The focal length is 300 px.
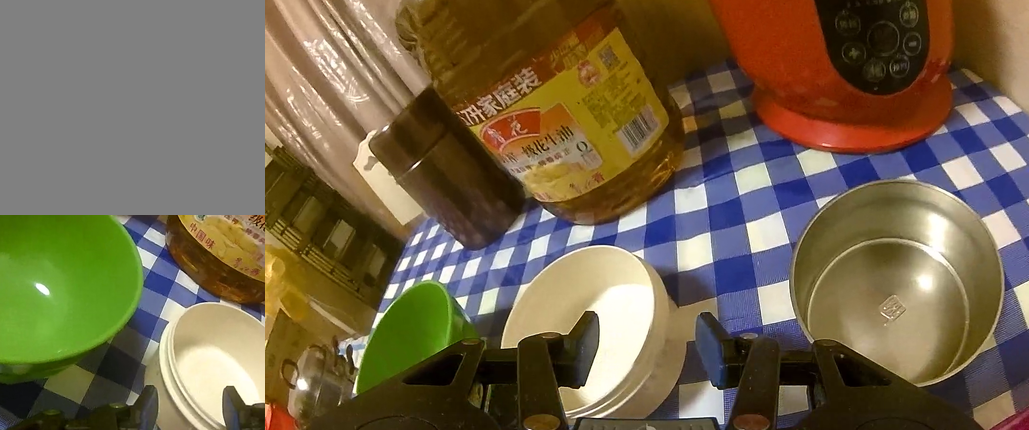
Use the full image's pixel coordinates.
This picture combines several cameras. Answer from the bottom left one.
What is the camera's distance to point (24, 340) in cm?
19.9

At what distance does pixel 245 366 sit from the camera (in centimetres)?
24.9

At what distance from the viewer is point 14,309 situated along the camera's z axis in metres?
0.207

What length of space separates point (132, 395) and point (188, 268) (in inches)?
6.70

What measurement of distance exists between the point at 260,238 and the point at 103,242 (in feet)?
0.500

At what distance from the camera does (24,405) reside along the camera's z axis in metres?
0.179

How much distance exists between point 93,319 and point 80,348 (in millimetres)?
62

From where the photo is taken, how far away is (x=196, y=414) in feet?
0.542

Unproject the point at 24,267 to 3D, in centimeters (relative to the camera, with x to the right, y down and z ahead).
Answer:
(-8.4, -4.2, 21.9)

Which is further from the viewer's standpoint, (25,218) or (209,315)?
(209,315)

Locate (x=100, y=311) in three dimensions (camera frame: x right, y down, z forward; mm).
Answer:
(-20, -7, 188)

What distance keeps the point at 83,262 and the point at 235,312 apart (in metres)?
0.126

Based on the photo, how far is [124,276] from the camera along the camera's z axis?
18.3 cm

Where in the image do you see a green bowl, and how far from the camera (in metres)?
[11, 274], 0.215 metres

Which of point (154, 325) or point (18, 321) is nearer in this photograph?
point (18, 321)

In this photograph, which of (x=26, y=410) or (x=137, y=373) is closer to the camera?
(x=26, y=410)

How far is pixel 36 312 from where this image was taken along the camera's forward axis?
21.3 centimetres

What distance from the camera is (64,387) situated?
19.8cm
